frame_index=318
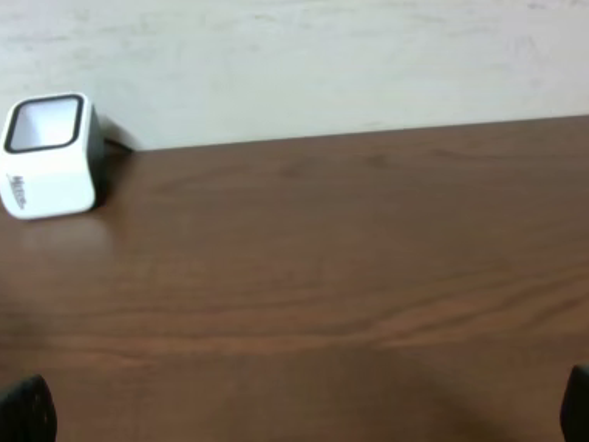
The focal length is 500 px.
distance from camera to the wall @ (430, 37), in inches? roughly 20.7 in
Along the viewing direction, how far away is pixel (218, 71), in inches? roughly 21.6 in
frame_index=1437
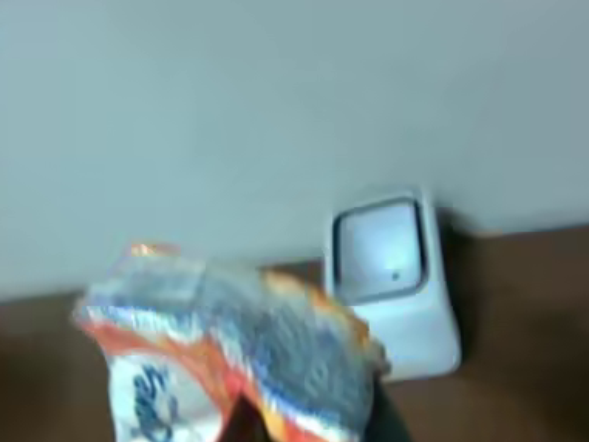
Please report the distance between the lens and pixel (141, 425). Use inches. roughly 4.0 in
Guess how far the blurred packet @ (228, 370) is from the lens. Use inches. roughly 3.2 in
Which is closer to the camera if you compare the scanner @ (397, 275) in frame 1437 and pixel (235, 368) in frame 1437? pixel (235, 368) in frame 1437
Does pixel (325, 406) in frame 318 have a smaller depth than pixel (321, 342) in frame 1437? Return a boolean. false
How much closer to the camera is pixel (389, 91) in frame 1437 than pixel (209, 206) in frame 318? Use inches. 4.4 in
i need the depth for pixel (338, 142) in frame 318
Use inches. roughly 22.3 in
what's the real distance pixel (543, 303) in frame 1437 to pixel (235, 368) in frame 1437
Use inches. roughly 13.1 in
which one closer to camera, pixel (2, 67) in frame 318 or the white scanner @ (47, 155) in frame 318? the white scanner @ (47, 155) in frame 318
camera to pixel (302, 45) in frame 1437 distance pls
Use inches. roughly 14.4 in
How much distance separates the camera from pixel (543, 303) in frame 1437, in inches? roughly 13.9 in
